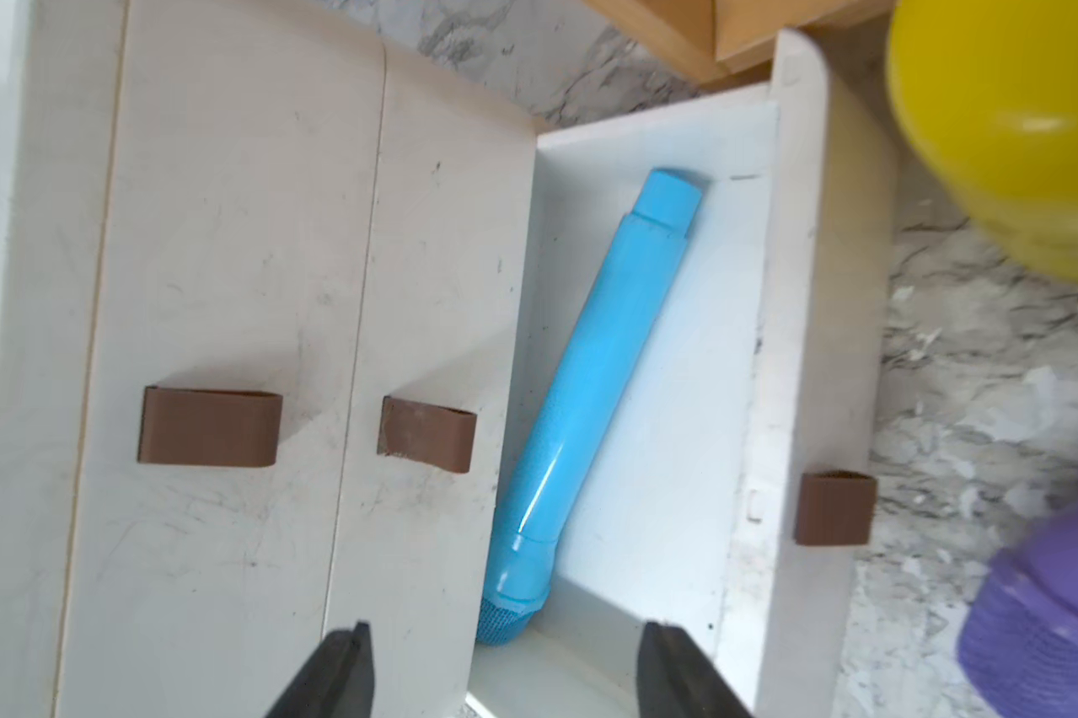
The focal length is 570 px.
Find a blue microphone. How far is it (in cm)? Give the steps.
Pixel: (585, 402)
Edges: (485, 644), (675, 171)
Size in the image = sqrt((675 - 485)^2 + (644 - 171)^2) = 510 px
Actual size: about 23.6 cm
Depth = focal length * actual size / size in the image = 570 * 23.6 / 510 = 26.4 cm
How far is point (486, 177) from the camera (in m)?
0.235
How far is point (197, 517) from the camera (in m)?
0.171
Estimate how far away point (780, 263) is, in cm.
17.0
